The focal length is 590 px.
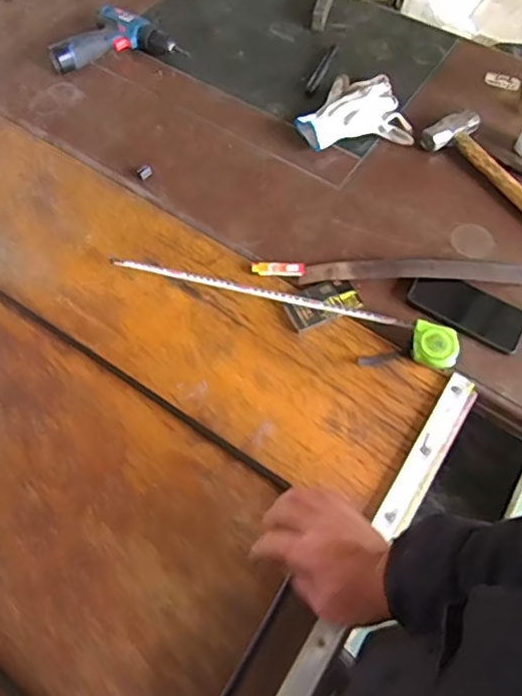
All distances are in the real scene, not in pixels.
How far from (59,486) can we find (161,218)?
1.362 ft

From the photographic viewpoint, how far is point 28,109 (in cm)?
100.3

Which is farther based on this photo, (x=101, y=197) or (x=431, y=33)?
(x=431, y=33)

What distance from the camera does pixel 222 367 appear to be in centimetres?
80.6

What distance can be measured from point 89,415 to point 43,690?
0.944 ft

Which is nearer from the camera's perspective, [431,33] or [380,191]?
[380,191]

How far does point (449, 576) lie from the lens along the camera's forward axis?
0.537 m

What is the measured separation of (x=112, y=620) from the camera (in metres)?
0.679

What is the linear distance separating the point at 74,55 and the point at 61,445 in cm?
71.4

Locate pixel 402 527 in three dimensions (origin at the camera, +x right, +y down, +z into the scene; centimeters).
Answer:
(16.0, 20.0, 71.7)

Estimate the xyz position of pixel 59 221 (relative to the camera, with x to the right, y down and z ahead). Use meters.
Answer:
(-0.316, -0.199, 0.903)

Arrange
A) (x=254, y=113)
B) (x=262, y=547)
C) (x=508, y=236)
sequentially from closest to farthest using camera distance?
1. (x=262, y=547)
2. (x=508, y=236)
3. (x=254, y=113)

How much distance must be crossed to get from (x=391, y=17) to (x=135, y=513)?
1047mm

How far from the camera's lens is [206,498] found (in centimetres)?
73.3

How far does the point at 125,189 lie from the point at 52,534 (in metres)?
0.520

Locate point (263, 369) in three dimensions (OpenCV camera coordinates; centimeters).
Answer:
(0.2, 2.5, 80.5)

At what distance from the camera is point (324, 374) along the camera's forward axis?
805mm

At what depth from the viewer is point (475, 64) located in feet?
3.570

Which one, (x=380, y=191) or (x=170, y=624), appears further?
(x=380, y=191)

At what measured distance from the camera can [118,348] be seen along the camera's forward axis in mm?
812

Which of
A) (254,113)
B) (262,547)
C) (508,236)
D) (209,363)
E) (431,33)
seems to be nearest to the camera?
(262,547)

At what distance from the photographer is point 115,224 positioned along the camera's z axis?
0.898m

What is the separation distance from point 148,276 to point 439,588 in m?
0.543
